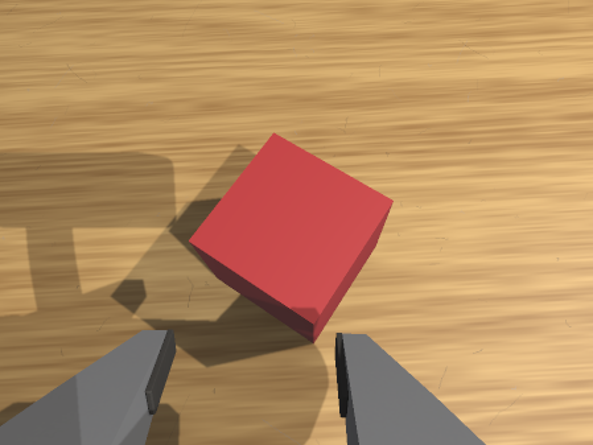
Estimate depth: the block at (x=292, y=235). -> 16.1 cm
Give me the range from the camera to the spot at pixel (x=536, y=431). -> 18.3 cm
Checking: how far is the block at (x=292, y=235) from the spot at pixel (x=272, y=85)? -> 11.6 cm
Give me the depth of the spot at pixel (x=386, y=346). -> 19.7 cm
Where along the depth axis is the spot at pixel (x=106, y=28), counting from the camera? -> 26.5 cm
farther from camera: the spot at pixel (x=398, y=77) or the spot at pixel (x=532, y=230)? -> the spot at pixel (x=398, y=77)
